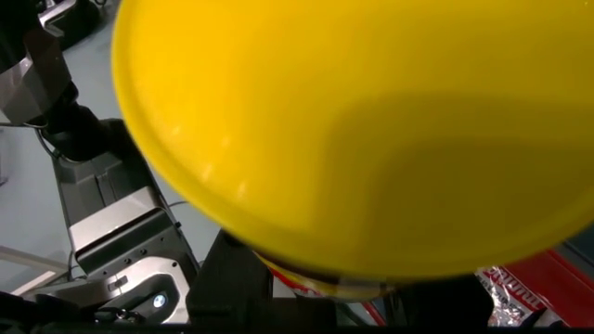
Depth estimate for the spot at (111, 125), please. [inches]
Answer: 22.5 in.
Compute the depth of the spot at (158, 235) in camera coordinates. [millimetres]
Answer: 486 mm.
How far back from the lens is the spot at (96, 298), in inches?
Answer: 17.2 in.
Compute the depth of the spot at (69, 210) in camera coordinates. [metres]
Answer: 0.488 m.
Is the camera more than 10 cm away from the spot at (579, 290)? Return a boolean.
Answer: True
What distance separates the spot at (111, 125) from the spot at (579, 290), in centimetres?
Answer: 66.9 cm.
